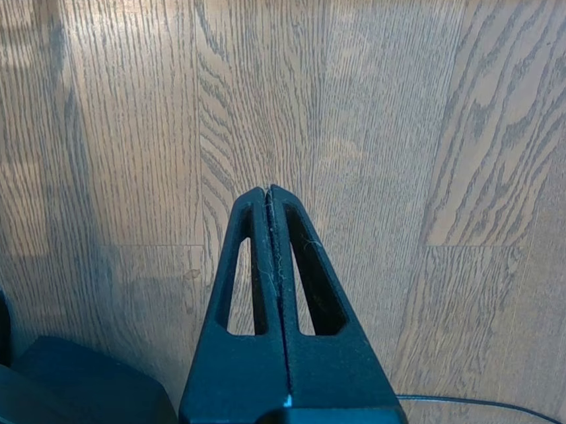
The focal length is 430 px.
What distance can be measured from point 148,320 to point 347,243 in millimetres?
266

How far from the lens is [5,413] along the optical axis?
0.995ft

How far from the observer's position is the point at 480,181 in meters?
0.484

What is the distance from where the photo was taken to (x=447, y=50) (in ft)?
1.401

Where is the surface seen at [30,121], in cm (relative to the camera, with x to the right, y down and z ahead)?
(-26.5, -9.6, 41.8)

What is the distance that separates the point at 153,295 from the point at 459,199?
37.1 cm

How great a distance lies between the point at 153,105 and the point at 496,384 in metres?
0.567

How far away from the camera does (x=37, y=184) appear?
44.6 centimetres

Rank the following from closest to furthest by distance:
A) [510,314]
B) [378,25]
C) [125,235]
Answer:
[378,25]
[125,235]
[510,314]

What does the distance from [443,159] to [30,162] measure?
0.442 metres

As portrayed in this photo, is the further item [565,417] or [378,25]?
[565,417]

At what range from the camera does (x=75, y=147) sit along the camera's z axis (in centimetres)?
43.3

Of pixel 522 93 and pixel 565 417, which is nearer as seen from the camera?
pixel 522 93

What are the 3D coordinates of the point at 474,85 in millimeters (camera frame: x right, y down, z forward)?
(185, -124, 443)

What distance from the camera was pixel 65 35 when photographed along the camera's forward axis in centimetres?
39.0

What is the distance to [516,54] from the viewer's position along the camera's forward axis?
17.14 inches

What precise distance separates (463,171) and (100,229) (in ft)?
1.333

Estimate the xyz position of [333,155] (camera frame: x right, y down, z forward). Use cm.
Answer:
(5.1, -5.9, 45.8)

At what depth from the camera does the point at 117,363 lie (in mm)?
515

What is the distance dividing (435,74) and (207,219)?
27.6 centimetres

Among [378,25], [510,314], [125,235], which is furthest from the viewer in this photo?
[510,314]

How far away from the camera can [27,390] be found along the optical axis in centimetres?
33.3

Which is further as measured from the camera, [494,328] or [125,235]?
[494,328]
